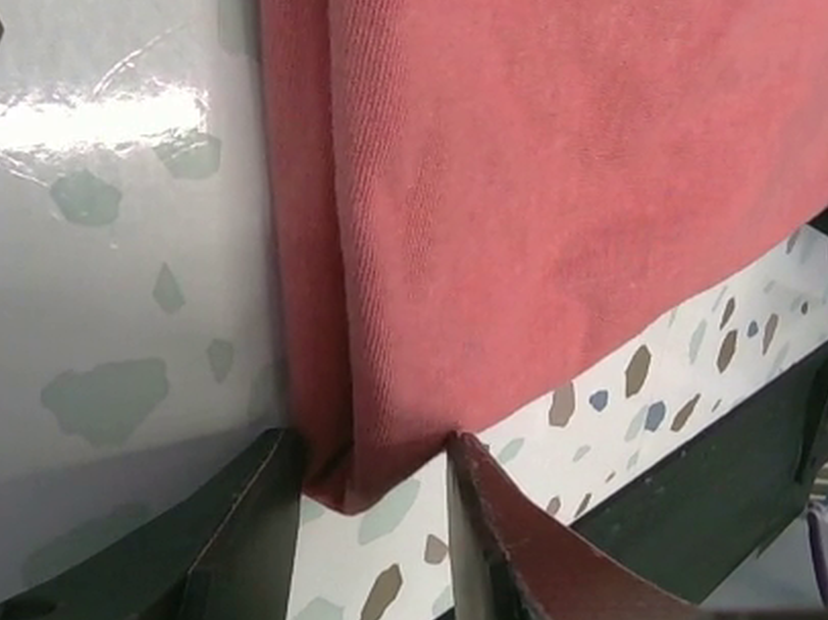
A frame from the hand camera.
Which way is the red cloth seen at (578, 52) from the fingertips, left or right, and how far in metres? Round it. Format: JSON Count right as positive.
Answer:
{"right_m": 0.04}
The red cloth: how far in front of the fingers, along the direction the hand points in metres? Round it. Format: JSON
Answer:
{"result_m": 0.06}
